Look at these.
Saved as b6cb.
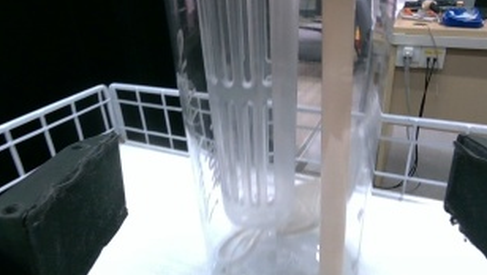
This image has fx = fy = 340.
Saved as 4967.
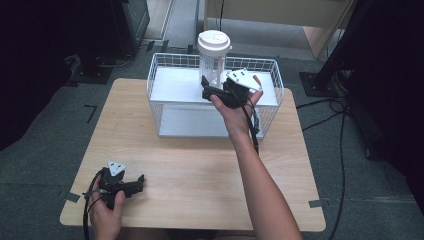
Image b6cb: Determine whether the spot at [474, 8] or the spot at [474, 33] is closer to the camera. The spot at [474, 33]
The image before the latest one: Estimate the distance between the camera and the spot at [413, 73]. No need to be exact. 1.3 meters
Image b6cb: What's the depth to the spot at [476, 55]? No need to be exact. 1.2 meters
